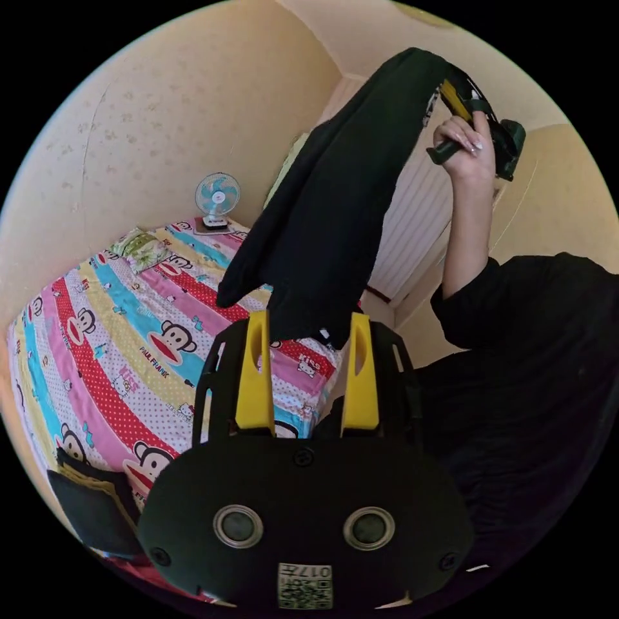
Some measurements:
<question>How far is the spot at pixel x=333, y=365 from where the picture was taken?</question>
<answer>about 74.3cm</answer>
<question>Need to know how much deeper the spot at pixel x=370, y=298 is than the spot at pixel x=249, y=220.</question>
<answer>about 57.5cm</answer>
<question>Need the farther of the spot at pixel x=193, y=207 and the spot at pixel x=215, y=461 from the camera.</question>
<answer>the spot at pixel x=193, y=207</answer>
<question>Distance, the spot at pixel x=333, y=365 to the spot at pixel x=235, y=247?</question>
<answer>about 93.9cm</answer>
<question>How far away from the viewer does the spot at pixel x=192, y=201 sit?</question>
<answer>about 105.6cm</answer>
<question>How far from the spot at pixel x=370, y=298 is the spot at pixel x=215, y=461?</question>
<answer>about 253.8cm</answer>
